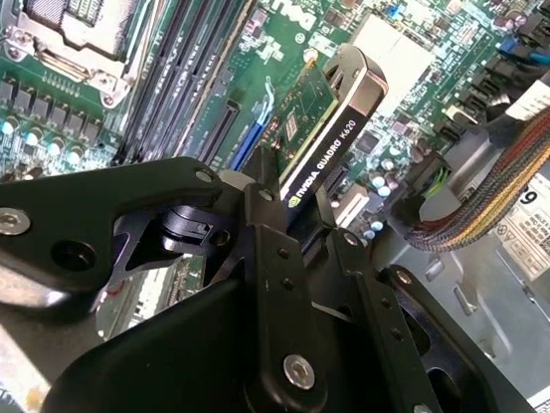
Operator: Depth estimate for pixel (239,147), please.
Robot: 0.252 metres
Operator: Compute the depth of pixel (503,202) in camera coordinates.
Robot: 0.185 metres
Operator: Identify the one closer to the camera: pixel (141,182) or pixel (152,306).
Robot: Pixel (141,182)
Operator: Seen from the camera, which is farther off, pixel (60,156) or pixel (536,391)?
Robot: Pixel (60,156)
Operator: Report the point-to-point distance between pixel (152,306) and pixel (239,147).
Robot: 0.119 metres
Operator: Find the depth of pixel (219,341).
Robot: 0.071 metres
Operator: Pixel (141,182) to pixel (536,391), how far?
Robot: 0.173 metres
